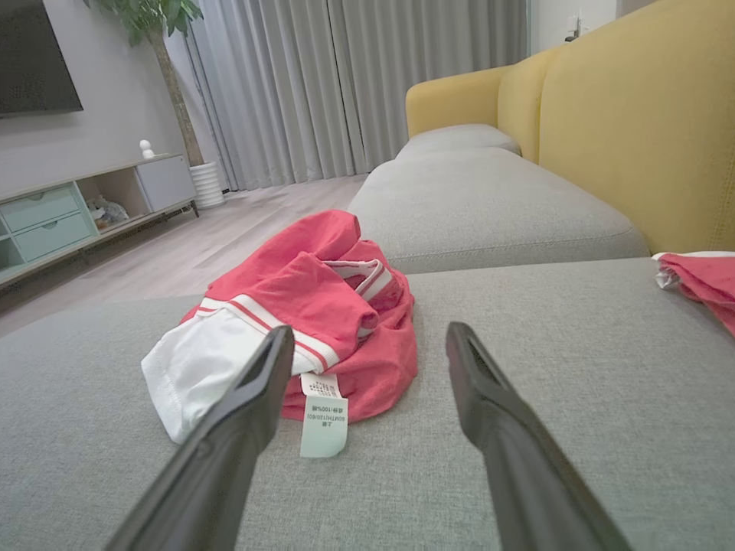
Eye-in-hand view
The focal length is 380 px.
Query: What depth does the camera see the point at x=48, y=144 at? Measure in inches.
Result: 88.4 inches, roughly.
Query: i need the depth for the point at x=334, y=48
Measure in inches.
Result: I'd estimate 133.9 inches.
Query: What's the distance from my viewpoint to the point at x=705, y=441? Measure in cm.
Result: The camera is 18.1 centimetres from the point at x=705, y=441.
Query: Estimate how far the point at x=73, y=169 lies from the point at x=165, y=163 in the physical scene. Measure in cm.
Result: My estimate is 57.4 centimetres.
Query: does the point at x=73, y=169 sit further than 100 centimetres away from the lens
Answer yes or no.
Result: yes
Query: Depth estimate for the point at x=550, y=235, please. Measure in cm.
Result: About 59.5 centimetres from the camera.
